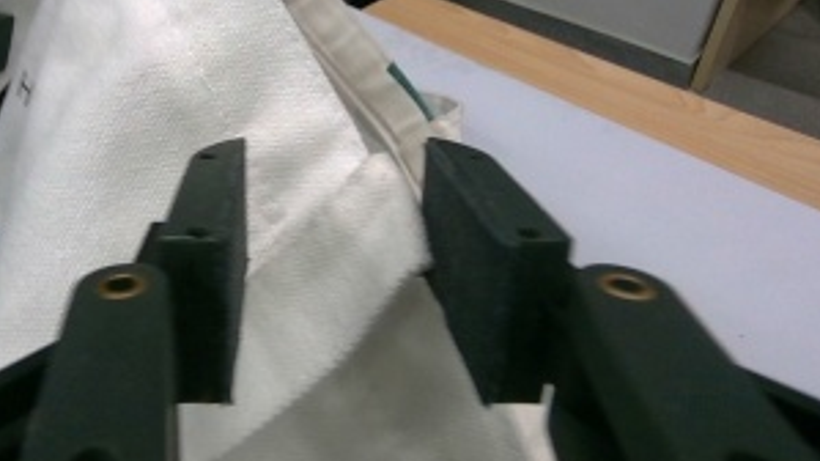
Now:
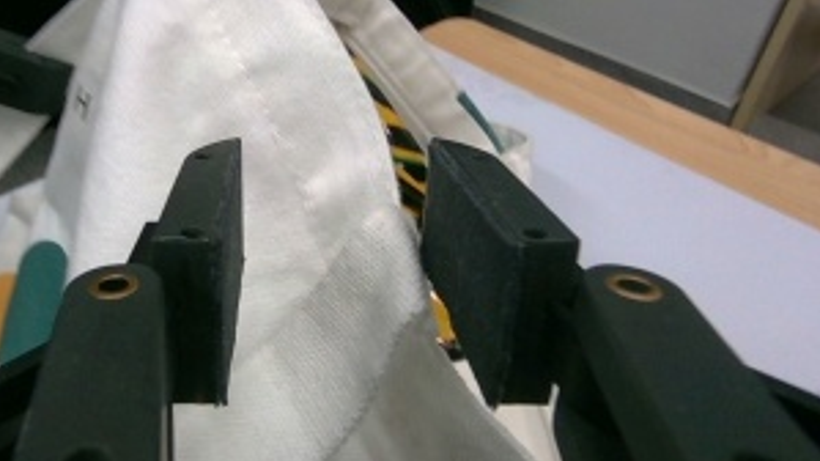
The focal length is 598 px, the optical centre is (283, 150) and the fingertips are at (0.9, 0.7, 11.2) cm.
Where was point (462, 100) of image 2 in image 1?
[391, 70]
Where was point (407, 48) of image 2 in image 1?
[337, 20]
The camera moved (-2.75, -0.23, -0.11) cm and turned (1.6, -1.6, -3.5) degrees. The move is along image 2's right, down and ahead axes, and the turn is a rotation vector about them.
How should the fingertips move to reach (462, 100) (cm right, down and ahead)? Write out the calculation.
Same point in image 1: (391, 70)
Lens distortion: small
Without the rotation = (391, 70) rotated by (-1.6, 1.6, 3.5) degrees = (412, 94)
Disparity in x = 412 - 462 = -50 px
Pixels from centre = 412 - 283 = 129 px
Depth = (focal length × move right - pixels from centre × move ahead) / disparity = (598 × (-2.75) - 129 × (-0.11)) / (-50) = (-1644.5 - (-14.19)) / (-50) = -1630.31 / (-50) = 32.6 cm
Right of the camera = (x - centre x) × depth / focal length = (462 - 283) × 32.6 / 598 = 9.8 cm
Down from the camera = (y - centre y) × depth / focal length = (100 - 150) × 32.6 / 598 = -2.7 cm
From the fingertips = (right, down, depth) - fingertips = (9.8, -2.7, 32.6) - (0.9, 0.7, 11.2) = (8.9, -3.4, 21.4) cm
Would the fingertips close on that exact spot? no
